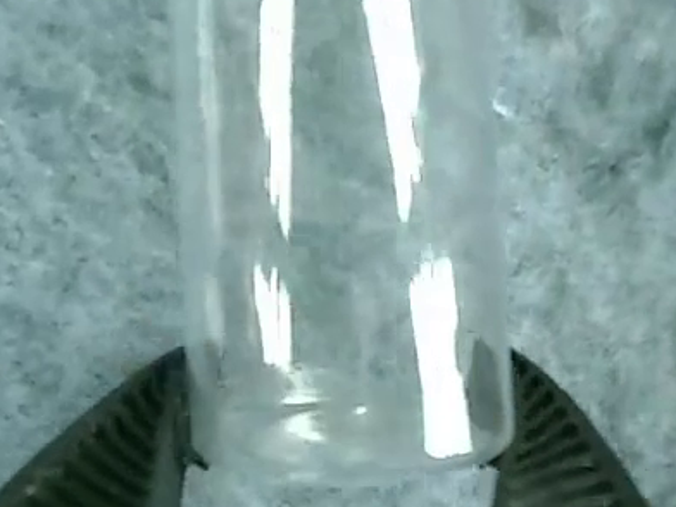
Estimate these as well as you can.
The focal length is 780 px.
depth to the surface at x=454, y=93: 12.5cm.
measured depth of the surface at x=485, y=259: 12.6cm.
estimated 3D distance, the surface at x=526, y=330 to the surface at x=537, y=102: 4.0cm.
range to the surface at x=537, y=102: 13.4cm.
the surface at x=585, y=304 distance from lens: 14.2cm.
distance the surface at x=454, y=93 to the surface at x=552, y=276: 3.8cm.
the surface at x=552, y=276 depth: 13.9cm.
